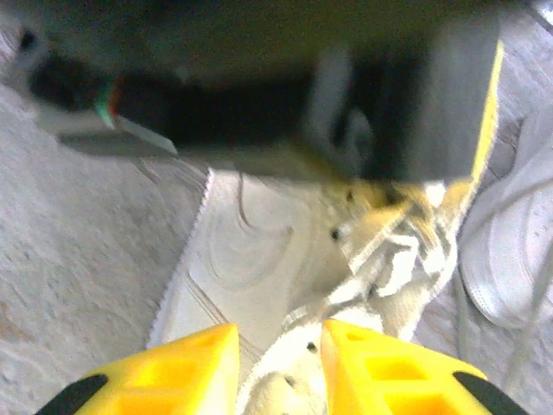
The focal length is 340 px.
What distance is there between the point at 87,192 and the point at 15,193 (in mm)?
29

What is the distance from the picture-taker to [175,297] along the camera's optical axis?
141 mm

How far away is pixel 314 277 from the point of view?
10.8 cm

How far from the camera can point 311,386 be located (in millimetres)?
110

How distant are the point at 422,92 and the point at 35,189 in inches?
6.79

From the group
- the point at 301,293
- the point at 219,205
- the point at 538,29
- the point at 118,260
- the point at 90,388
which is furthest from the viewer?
the point at 538,29

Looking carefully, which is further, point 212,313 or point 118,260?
point 118,260

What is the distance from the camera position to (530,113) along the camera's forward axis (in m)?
0.381

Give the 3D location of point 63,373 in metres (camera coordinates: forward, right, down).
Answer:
(0.143, -0.092, 0.071)

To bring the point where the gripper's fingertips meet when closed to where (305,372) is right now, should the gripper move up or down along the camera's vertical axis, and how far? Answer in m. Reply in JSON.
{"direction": "down", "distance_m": 0.018}

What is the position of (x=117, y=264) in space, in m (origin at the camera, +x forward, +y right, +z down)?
(0.163, -0.078, 0.027)

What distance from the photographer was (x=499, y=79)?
37.3 cm

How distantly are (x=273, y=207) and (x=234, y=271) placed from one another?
0.091ft

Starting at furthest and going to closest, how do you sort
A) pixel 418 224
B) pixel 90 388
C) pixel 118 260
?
pixel 118 260 → pixel 418 224 → pixel 90 388

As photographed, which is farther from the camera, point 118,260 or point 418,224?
point 118,260

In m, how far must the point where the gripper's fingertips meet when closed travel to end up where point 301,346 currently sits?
0.019

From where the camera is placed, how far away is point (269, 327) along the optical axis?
11.6 centimetres

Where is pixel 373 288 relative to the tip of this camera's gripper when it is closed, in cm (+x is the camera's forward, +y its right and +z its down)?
(0.7, 2.8, -1.1)

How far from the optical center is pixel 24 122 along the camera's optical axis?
162 millimetres

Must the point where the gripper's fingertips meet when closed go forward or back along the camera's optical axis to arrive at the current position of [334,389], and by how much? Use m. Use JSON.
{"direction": "back", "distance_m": 0.018}

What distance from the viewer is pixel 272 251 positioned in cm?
11.8

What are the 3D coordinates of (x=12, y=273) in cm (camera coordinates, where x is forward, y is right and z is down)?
(14.5, -11.5, 2.8)

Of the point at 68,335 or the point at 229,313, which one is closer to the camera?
the point at 229,313

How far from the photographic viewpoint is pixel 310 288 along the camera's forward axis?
4.28 inches

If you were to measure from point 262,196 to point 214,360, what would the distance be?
6.4 cm

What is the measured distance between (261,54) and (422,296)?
9.2cm

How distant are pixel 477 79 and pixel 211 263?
104 mm
